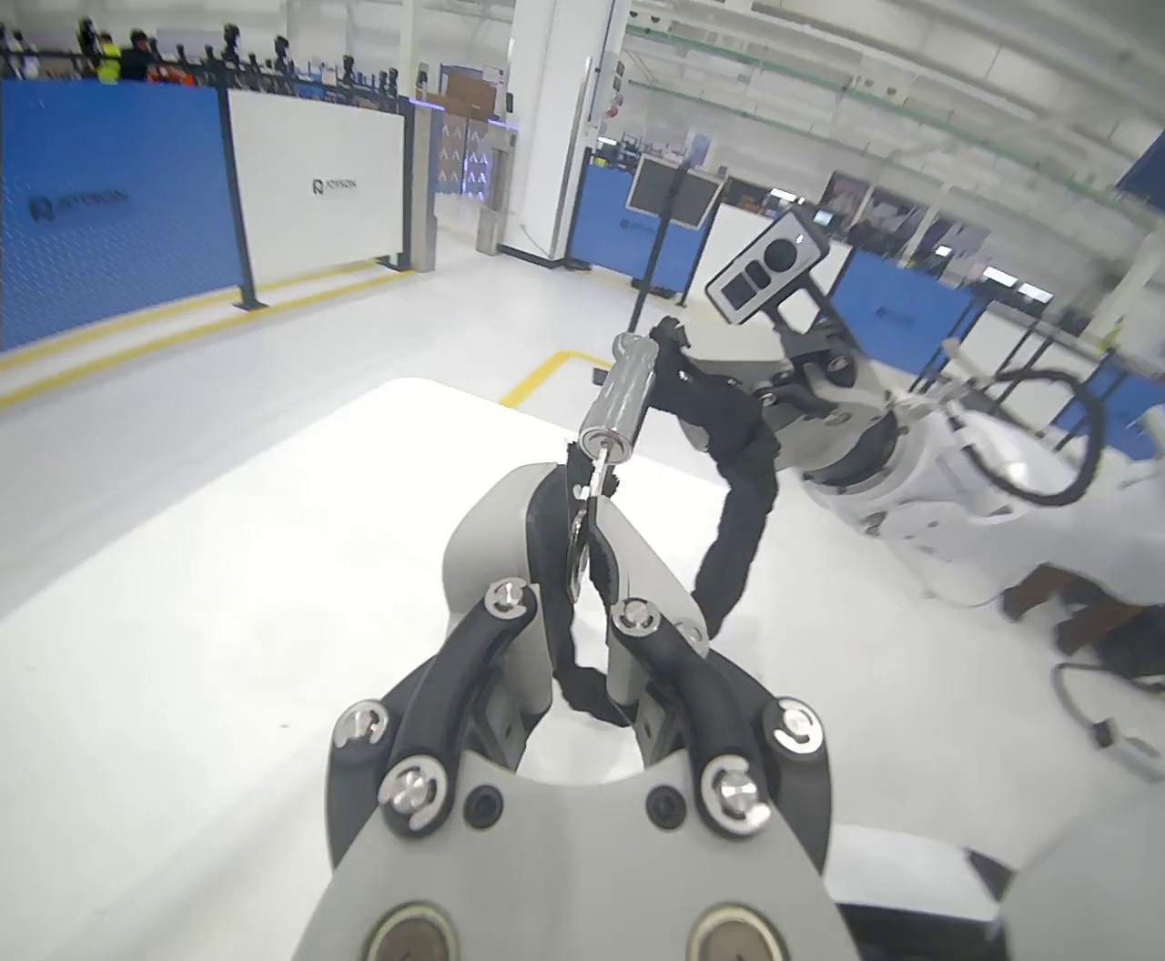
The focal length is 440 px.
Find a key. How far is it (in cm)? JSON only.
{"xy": [594, 478], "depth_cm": 13.2}
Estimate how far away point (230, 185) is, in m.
2.064
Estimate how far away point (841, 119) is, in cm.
391.5
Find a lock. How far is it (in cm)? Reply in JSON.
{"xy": [618, 400], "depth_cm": 13.5}
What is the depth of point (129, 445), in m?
1.477
